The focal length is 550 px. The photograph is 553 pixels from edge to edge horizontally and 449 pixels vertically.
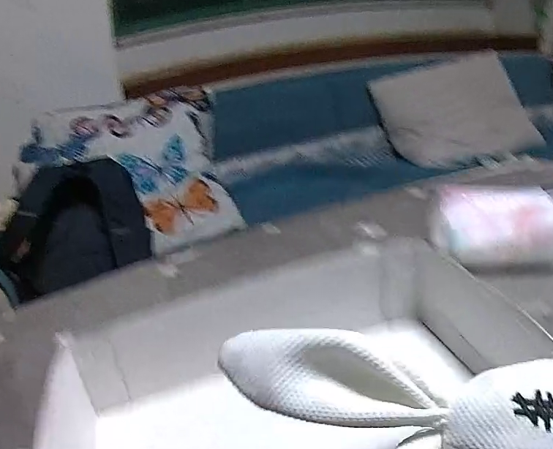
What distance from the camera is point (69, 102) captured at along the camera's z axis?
191.0cm

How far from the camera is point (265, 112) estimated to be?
199.7cm

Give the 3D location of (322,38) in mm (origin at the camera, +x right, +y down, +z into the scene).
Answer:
(184, -922, 2566)

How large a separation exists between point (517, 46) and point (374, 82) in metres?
1.119

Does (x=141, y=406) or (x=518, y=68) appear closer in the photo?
(x=141, y=406)

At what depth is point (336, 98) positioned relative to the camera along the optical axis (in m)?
2.073

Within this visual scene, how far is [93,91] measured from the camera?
193.6 centimetres

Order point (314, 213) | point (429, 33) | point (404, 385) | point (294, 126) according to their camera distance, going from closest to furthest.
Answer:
1. point (404, 385)
2. point (314, 213)
3. point (294, 126)
4. point (429, 33)

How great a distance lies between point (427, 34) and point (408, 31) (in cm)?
12.8

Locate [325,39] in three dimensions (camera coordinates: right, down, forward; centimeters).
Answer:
(20.1, -90.8, 255.0)

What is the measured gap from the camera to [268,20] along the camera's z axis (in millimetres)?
2493

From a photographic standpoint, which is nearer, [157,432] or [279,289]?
[157,432]

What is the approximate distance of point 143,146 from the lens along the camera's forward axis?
1.658 m

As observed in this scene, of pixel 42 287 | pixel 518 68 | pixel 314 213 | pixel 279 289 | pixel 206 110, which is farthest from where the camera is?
pixel 518 68

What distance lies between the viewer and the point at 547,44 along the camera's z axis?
247.8 centimetres

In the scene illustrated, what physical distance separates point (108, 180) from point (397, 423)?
4.179ft

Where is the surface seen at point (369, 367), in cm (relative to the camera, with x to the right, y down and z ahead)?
(2.5, 3.9, 14.4)

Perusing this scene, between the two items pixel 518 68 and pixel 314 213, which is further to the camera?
pixel 518 68

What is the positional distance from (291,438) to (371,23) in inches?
104.08

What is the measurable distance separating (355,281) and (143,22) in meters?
2.462

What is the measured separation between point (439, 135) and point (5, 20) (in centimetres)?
169.4

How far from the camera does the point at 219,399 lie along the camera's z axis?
0.371m

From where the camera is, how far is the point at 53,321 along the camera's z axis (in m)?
0.558
